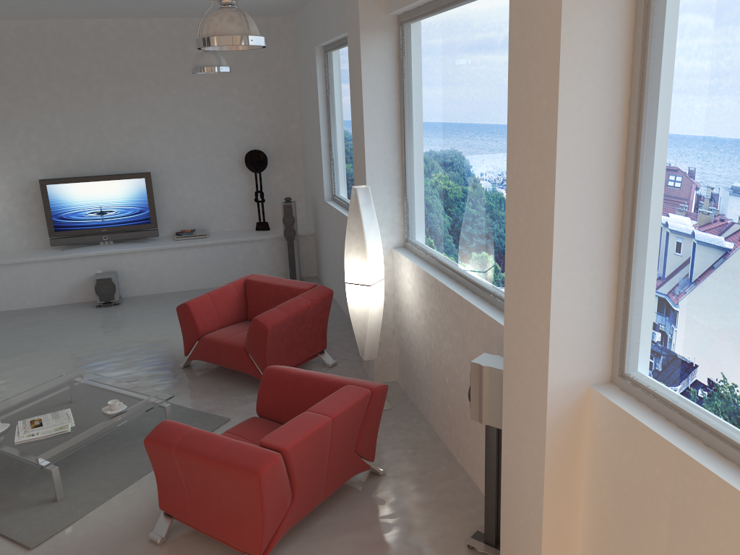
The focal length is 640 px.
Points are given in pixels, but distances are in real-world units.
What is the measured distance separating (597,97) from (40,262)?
299 inches

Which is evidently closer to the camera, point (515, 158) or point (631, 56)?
point (631, 56)

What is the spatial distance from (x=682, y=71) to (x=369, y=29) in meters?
3.08

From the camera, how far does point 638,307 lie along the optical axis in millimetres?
2553

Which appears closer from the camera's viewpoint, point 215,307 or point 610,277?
point 610,277

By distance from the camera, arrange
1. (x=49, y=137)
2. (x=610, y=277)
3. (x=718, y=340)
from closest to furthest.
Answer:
(x=718, y=340) → (x=610, y=277) → (x=49, y=137)

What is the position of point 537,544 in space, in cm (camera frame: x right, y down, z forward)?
(76, 122, 292)

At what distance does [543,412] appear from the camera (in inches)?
107

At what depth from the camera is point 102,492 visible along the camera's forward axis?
418 cm

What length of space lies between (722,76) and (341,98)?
5365 mm

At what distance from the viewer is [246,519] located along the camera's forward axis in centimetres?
330

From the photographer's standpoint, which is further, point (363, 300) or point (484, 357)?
point (363, 300)

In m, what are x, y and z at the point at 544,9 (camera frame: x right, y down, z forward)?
(0.65, -0.99, 2.37)

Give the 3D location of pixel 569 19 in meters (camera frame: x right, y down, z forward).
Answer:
(0.71, -0.92, 2.28)

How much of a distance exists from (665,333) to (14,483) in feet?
13.7

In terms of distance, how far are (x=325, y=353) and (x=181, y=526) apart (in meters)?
2.46

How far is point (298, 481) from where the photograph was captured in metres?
3.41

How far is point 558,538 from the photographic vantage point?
9.49 ft

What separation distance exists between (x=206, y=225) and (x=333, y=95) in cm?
289

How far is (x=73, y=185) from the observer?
828 centimetres

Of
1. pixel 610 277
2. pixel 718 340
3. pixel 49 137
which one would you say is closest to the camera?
pixel 718 340

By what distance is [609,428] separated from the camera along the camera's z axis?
103 inches

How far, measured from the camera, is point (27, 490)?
4238mm
